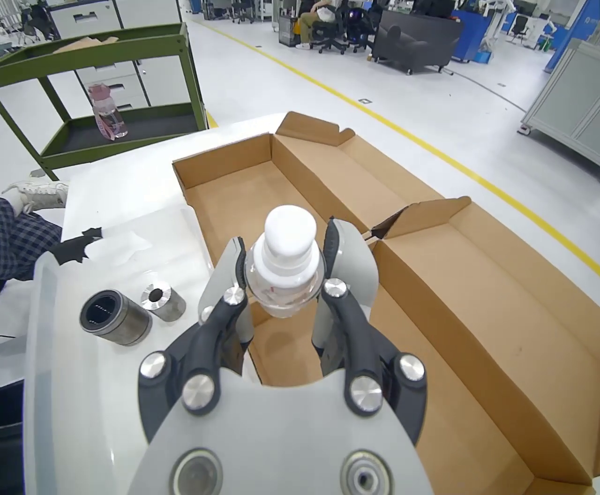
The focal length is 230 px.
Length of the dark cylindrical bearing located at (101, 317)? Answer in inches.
3.2 inches
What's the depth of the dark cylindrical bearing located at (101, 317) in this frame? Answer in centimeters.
26.7 centimeters
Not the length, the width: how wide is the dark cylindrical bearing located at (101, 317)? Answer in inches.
2.1 inches
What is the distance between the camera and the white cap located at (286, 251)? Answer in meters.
0.079 meters
